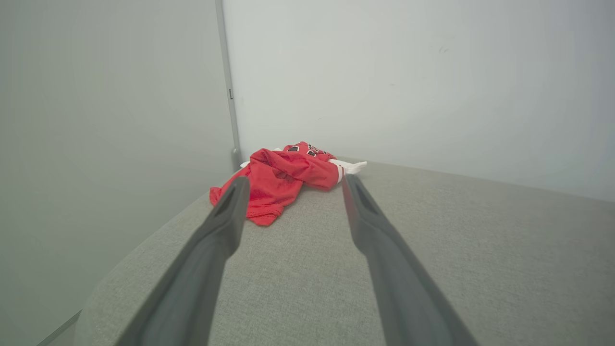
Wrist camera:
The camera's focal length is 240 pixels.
> Of the two, the point at 439,78 and the point at 524,262, which is closest to the camera? Tell me briefly.
The point at 524,262 is closer to the camera.
> Would the point at 523,232 be farther from the viewpoint than the point at 147,54? Write 1 for yes and 0 for no.
0
> Find the depth of the point at 322,255. Tell me briefly.
I'd say 28.8 cm.
> Please identify which of the point at 564,184 and the point at 85,154 is nearest the camera. Tell me briefly.
Closer: the point at 85,154
> Let me check the distance from the point at 147,54 to the point at 564,184. Tell me briefly.
~110.2 cm
> How far is the point at 322,255 from the point at 524,262? Tell me briefly.
Estimated: 24.2 cm.
> I'd like to know the distance between the point at 85,154 and the point at 439,78. Tell me briefly.
I'd say 83.9 cm.
